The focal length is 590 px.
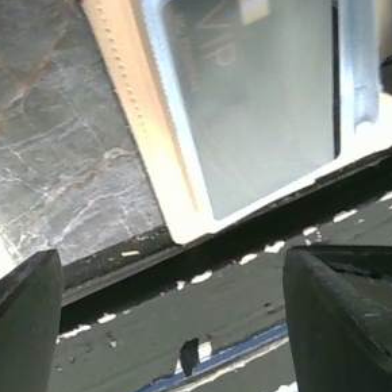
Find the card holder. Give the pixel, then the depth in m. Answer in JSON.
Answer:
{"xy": [138, 84], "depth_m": 0.170}

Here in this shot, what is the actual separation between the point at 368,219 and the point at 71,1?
165 millimetres

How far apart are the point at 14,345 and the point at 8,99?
3.17 inches

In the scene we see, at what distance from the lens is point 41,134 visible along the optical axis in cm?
17.2

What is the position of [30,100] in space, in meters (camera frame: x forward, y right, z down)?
(0.164, -0.047, -0.027)

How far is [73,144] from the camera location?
0.585 ft

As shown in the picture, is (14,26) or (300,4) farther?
(300,4)

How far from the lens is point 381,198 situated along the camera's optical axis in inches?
10.05

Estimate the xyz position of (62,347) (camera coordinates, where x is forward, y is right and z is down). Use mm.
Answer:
(235, -54, 61)

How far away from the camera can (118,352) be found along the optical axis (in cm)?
25.0

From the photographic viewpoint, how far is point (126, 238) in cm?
21.2

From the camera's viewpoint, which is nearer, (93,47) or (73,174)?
(93,47)

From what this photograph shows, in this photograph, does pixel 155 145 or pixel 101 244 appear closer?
pixel 155 145

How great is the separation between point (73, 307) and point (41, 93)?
0.096 metres

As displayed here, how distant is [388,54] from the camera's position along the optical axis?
7.77 inches

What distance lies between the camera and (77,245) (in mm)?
205

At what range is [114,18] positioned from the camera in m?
0.155

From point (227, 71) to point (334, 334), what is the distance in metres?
0.094
